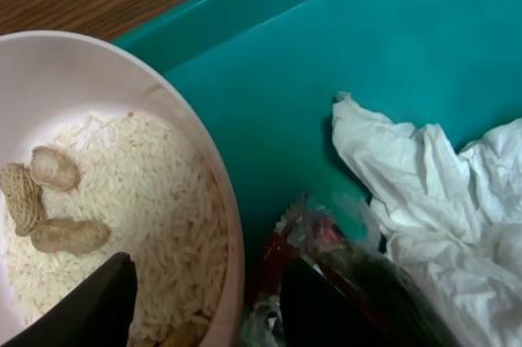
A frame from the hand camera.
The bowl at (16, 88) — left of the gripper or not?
yes

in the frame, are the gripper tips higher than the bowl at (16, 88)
No.

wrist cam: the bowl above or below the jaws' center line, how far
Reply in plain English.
Looks like 3.3 cm up.

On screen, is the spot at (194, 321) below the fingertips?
Yes.

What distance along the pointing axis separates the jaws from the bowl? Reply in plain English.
I'd say 4.7 cm.

